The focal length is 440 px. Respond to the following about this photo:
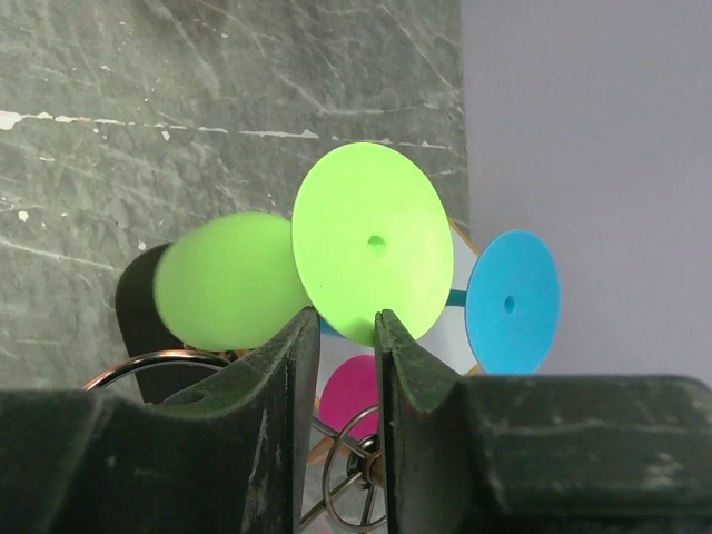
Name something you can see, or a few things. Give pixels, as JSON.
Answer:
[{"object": "green bowl", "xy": [228, 280]}]

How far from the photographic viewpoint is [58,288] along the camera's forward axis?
382 millimetres

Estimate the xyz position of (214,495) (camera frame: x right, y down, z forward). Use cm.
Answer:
(-2.0, 3.0, 5.7)

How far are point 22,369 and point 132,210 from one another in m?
0.164

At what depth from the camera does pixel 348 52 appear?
0.556 metres

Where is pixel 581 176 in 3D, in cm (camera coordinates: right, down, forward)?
(27.5, -11.1, 55.1)

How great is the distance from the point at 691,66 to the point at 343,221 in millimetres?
493

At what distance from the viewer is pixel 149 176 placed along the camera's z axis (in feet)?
1.388

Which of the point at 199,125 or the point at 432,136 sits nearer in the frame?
the point at 199,125

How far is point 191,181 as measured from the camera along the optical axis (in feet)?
1.466

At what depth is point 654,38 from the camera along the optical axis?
0.473 m

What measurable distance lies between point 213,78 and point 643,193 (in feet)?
1.618

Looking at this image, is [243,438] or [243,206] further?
[243,206]

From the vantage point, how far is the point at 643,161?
49.3 cm

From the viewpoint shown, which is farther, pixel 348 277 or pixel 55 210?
pixel 55 210

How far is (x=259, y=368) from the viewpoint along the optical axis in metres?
0.097

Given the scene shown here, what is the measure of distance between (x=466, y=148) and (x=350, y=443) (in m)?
0.590

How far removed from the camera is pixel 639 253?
0.506m
